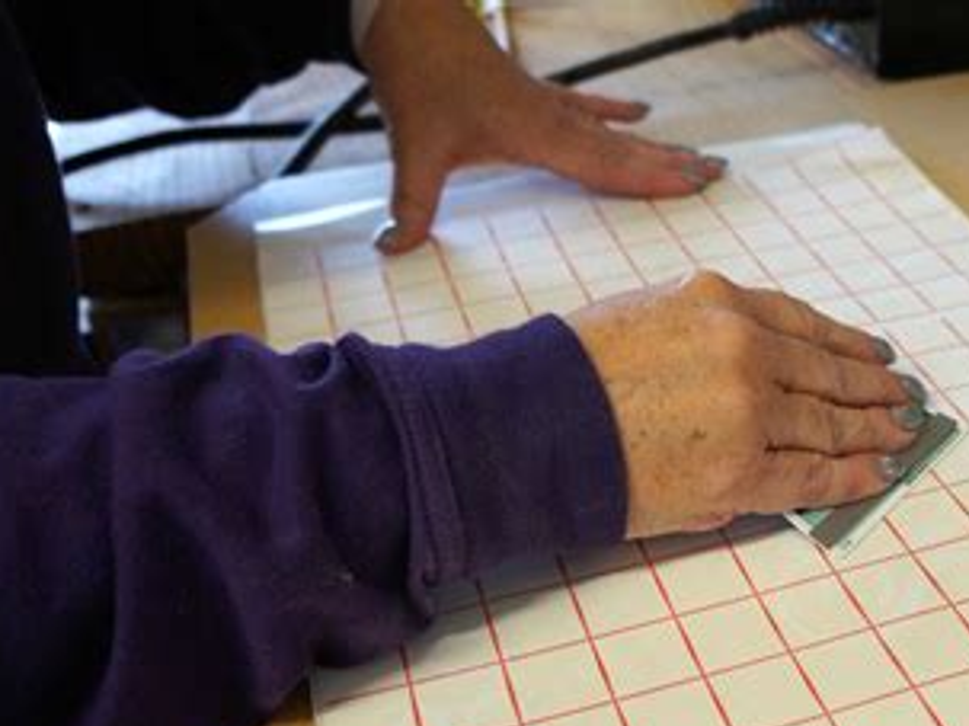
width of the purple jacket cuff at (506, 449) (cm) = 8
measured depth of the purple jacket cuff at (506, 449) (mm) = 605
